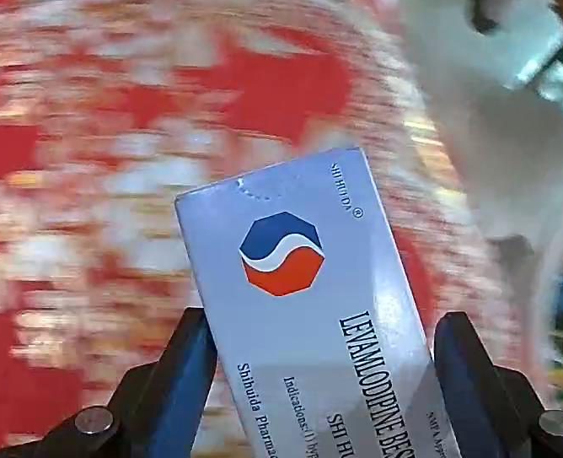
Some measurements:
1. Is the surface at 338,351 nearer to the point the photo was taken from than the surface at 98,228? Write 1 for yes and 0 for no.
1
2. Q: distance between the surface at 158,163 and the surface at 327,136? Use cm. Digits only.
7.5
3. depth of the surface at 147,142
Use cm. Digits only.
21.2
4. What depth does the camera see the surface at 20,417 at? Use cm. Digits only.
16.7
